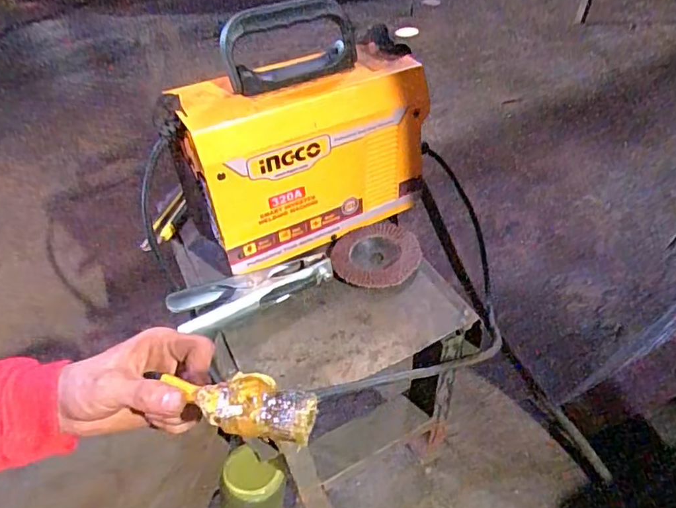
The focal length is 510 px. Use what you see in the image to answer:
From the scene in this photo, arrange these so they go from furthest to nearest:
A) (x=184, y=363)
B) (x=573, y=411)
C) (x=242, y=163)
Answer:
1. (x=573, y=411)
2. (x=242, y=163)
3. (x=184, y=363)

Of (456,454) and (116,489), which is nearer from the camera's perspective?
(116,489)

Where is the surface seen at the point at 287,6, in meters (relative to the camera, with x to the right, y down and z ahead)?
(-0.046, -0.237, 0.494)

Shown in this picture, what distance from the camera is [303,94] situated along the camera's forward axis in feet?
1.619

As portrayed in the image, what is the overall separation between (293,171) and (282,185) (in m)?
0.018

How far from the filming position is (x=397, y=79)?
1.720ft

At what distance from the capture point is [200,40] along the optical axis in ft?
6.451

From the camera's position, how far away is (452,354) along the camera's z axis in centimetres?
50.1

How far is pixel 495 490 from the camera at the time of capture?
25.95 inches

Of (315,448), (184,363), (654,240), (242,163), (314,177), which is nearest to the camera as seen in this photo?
(184,363)

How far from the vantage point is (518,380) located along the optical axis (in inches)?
29.36

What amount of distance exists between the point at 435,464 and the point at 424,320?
29.0cm

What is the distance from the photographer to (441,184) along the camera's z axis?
106.5 centimetres

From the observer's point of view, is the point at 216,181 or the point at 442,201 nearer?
the point at 216,181

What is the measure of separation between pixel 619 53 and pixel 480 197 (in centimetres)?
91.3

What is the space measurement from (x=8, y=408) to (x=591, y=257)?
90.6 centimetres

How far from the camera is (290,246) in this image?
575mm

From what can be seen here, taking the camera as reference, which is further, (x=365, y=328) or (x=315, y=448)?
(x=315, y=448)

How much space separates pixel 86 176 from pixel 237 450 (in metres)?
0.998

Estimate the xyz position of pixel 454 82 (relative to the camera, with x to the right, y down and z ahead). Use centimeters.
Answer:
(33.8, -49.2, 144.3)

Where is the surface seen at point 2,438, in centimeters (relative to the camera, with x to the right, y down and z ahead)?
(-23.1, 12.8, 37.3)

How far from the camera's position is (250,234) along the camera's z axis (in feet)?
1.769

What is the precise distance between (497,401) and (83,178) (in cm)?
110.2
